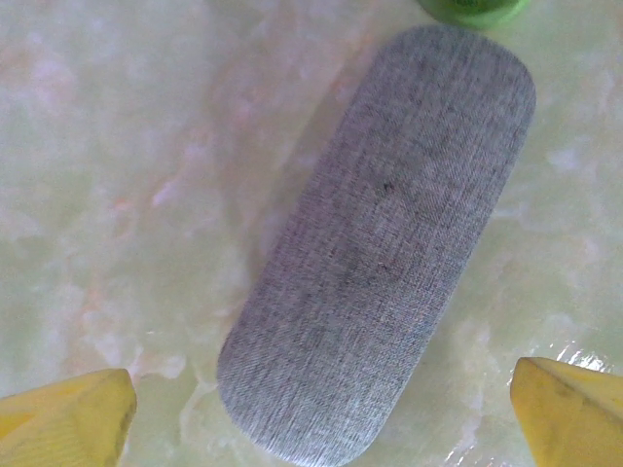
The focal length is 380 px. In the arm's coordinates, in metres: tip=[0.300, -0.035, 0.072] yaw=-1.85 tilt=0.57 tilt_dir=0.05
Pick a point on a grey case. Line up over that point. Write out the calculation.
Grey case: pixel (380, 243)
Going straight down, the gripper lands at: (338, 357)
Gap right in the picture ≈ 0.015 m
Gap up in the picture ≈ 0.036 m
Picture right, in the arm's axes = (cos(yaw), sin(yaw)) = (cos(-1.85), sin(-1.85)) = (-0.276, -0.961)
Picture up, in the arm's axes = (-sin(yaw), cos(yaw)) = (0.961, -0.276)
Move = gap right × picture right + gap up × picture up = 0.015 × (-0.276, -0.961) + 0.036 × (0.961, -0.276) = (0.030, -0.024) m
Goal = tip + move = (0.300, -0.035) + (0.030, -0.024) = (0.330, -0.059) m
Length of the move = √(0.030² + (-0.024)²) = 0.038 m
Lined up to begin with (within 0.02 m)? 0.038 ≥ 0.02, so no
